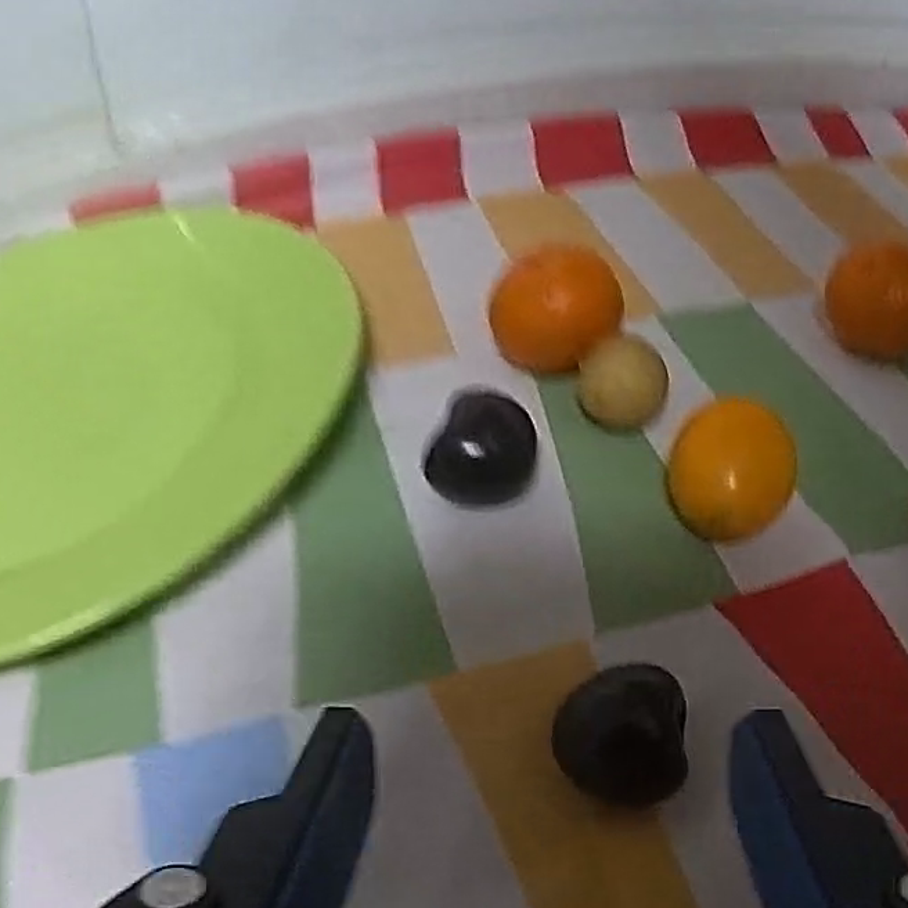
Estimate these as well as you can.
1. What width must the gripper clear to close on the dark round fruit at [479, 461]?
around 0.026 metres
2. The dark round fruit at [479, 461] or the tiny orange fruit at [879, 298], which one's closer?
the dark round fruit
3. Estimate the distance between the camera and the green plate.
around 0.235 metres
